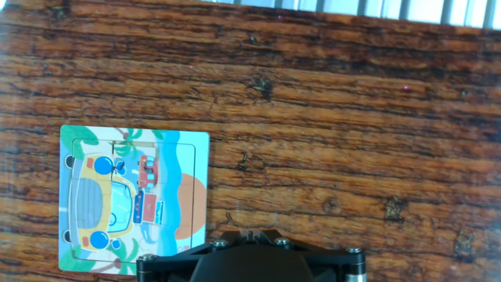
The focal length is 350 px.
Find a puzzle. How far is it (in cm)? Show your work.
Position in the image: (133, 171)
Opposite edges: (59, 198), (205, 204)
Size in pixels = √((205 − 59)² + (204 − 198)²) = 146 px
Real size ≈ 15.0 cm
Distance from the camera = focal length × real size / size in pixels = 350 × 15.0 / 146 = 36.0 cm
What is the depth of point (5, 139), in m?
0.363
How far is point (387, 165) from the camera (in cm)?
34.9
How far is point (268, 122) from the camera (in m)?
0.351
